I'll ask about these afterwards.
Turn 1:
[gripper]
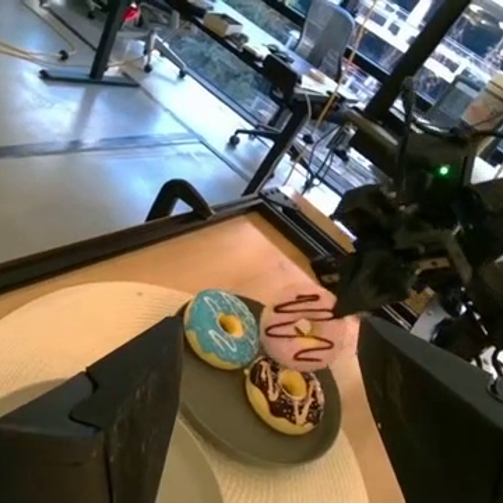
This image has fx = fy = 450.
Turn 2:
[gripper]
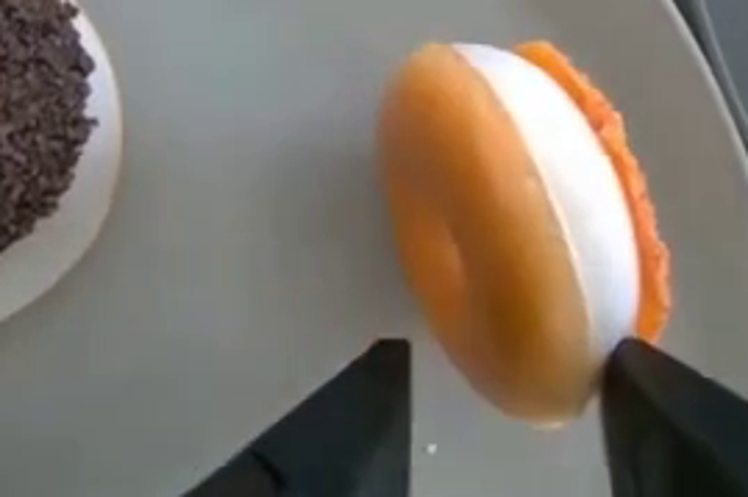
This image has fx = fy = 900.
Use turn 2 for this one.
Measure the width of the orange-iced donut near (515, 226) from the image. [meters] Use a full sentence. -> Side to side, the width of the orange-iced donut near (515, 226) is about 0.034 m.
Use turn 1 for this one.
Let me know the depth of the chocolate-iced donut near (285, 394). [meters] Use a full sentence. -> The z-distance from the camera to the chocolate-iced donut near (285, 394) is 0.425 m.
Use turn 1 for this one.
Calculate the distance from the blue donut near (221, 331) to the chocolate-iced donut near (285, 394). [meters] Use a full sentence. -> The blue donut near (221, 331) and the chocolate-iced donut near (285, 394) sit about 0.084 m from each other.
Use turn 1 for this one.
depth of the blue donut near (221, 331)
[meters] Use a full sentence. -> The camera is separated from the blue donut near (221, 331) by 0.437 m.
